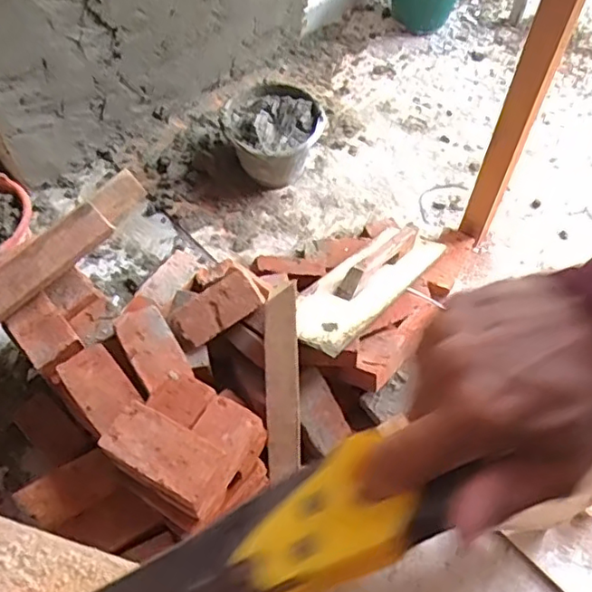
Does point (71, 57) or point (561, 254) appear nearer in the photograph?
point (71, 57)

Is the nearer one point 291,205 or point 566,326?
point 566,326

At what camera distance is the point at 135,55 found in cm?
140.0

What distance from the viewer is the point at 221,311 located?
1095 millimetres

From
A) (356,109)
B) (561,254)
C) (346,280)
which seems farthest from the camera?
(356,109)

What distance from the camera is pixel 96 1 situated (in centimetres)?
123.2

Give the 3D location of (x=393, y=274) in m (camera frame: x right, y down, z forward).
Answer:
(0.201, -0.044, 1.255)

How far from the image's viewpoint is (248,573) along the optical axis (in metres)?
0.261

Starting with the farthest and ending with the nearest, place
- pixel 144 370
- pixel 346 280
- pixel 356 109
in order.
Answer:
pixel 356 109 > pixel 346 280 > pixel 144 370

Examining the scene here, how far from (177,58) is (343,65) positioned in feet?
1.528

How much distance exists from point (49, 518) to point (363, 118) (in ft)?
3.923

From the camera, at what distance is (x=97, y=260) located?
1.395 meters

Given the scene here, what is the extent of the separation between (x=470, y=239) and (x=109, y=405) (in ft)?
2.890

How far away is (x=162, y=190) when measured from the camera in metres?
1.478

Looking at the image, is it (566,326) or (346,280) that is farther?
(346,280)

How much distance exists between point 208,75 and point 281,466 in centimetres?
104.1

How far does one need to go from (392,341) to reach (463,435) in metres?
0.889

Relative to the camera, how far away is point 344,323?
109.4 cm

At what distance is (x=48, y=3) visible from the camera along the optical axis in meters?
1.172

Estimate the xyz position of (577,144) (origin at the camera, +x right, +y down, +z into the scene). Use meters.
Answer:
(0.754, -0.407, 1.626)

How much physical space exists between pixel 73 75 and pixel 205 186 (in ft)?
1.245

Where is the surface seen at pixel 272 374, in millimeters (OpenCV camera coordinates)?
(-40, 134, 1039)

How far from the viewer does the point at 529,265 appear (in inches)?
56.16
